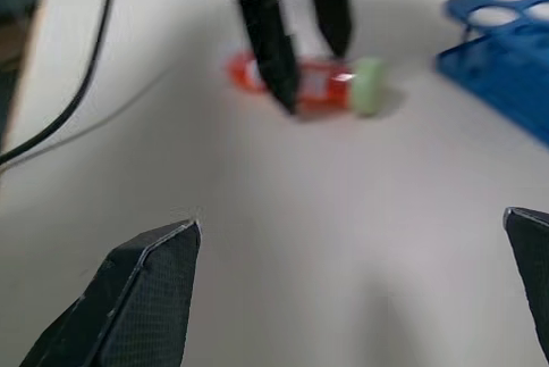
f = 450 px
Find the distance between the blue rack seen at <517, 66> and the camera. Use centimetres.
~25.0 centimetres.
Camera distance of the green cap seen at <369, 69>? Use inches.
~10.5 inches.
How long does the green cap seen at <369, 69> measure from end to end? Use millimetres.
~34 millimetres.
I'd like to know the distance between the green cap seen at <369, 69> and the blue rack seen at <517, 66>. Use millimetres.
~83 millimetres.
